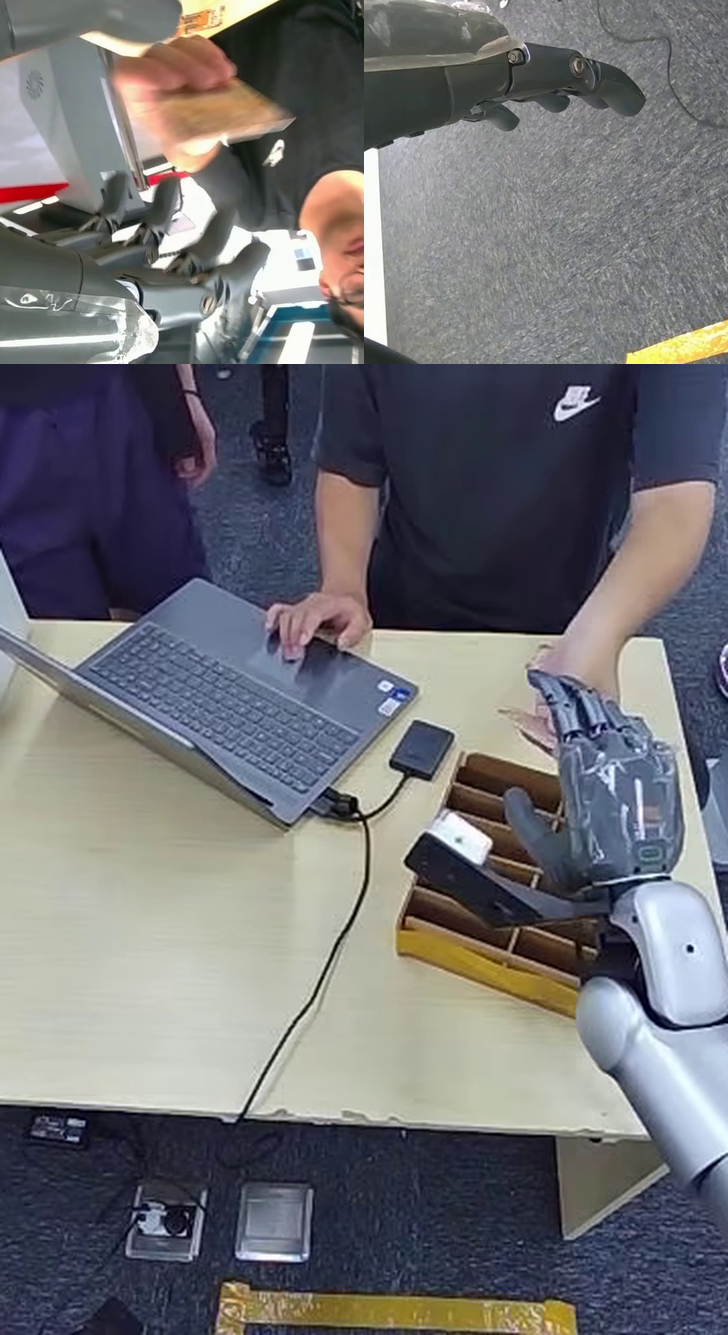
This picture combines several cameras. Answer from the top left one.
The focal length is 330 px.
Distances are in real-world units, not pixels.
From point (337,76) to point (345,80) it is 1.5 cm.
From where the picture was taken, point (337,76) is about 53.9 cm away.
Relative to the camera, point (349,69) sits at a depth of 53.9 cm.
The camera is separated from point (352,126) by 53.3 cm.
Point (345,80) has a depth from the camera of 53.6 cm.
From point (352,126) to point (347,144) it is 2.9 cm.
